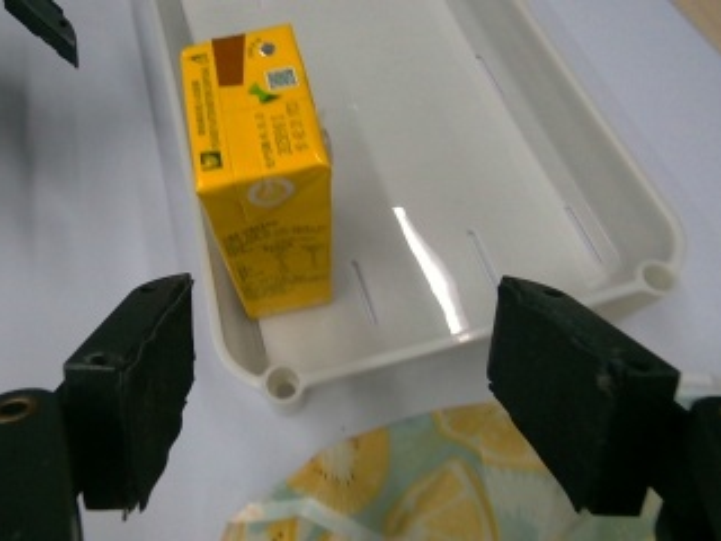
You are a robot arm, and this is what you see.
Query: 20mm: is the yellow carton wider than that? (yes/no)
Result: Yes.
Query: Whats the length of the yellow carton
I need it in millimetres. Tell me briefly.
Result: around 115mm
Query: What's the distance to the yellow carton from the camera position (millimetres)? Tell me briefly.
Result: It's 147mm away.
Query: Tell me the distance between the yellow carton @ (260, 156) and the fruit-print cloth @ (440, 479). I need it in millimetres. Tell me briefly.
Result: It comes to 111mm.
